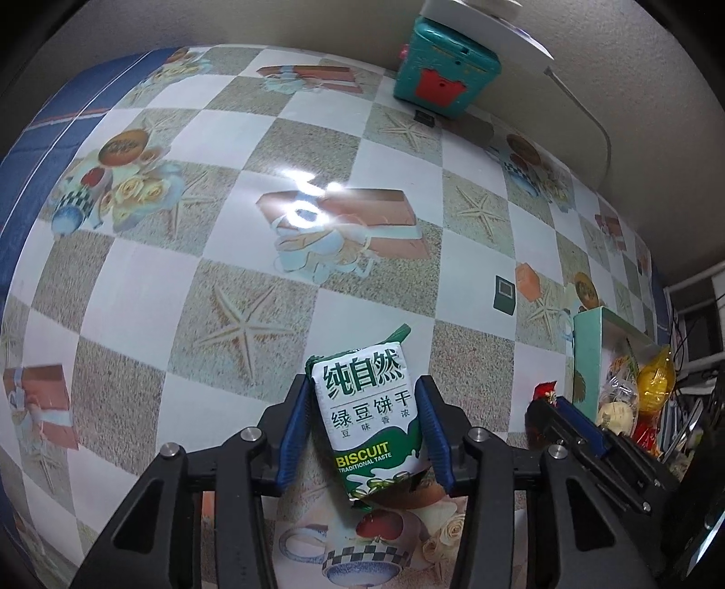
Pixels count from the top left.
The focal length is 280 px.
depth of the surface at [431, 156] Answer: About 19.2 centimetres from the camera.
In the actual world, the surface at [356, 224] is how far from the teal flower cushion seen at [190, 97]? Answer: I can't spot any teal flower cushion.
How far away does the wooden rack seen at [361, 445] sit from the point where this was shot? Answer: I can't tell, because I don't see any wooden rack.
